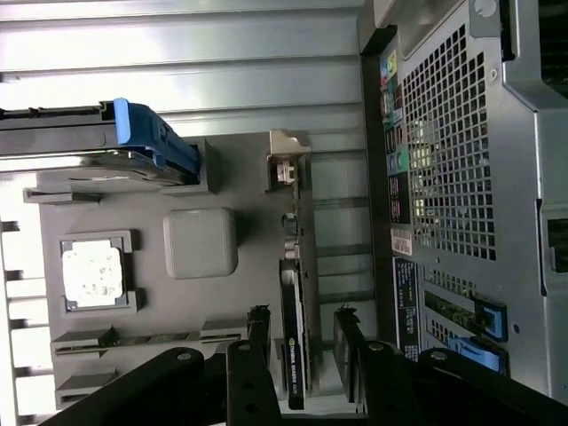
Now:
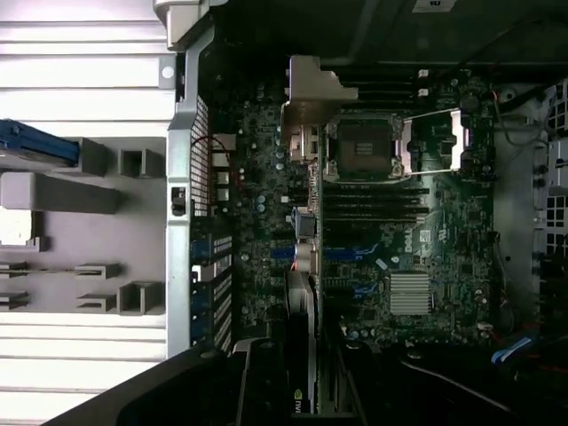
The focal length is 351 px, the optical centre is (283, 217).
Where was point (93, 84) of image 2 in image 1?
[186, 61]
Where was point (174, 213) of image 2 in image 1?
[555, 268]
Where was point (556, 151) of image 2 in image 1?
out of view
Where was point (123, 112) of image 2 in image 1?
[235, 99]
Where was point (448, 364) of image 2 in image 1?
on the gripper
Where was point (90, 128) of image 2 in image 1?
[186, 125]
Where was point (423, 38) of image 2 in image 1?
out of view
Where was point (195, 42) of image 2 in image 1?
out of view
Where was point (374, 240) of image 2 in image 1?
out of view
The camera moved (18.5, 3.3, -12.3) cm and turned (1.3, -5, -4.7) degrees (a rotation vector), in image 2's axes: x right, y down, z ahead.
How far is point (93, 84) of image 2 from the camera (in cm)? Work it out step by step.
Match in image 1: (186, 61)
Lens distortion: small
Without the rotation = (186, 61) rotated by (-1.3, 5, 4.7) degrees = (231, 67)
Disparity in x = 231 − 93 = 138 px
Pixels from centre = 231 − 283 = -52 px
Depth = (focal length × move right − pixels from centre × move ahead) / disparity = (351 × 18.5 − (-52) × (-12.3)) / 138 = (6493.5 − 639.6) / 138 = 5853.9 / 138 = 42.4 cm
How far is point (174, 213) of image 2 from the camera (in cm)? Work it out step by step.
Match in image 1: (555, 268)
Lens distortion: small
Without the rotation = (555, 268) rotated by (-1.3, 5, 4.7) degrees = (603, 306)
Disparity in x = 603 − 174 = 429 px
Pixels from centre = 603 − 283 = 320 px
Depth = (focal length × move right − pixels from centre × move ahead) / disparity = (351 × 18.5 − 320 × (-12.3)) / 429 = (6493.5 − (-3936)) / 429 = 10429.5 / 429 = 24.3 cm
